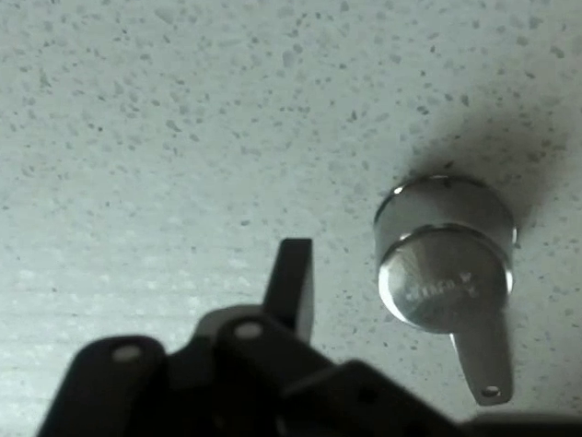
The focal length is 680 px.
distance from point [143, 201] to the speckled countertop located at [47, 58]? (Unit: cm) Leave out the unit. 6.3
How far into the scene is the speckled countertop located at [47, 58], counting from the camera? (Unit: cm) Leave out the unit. 24.4
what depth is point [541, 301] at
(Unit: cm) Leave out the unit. 26.9
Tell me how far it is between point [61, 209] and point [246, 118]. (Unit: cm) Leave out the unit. 8.9
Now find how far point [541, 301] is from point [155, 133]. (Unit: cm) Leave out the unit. 16.6
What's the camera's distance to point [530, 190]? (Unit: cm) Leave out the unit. 24.2
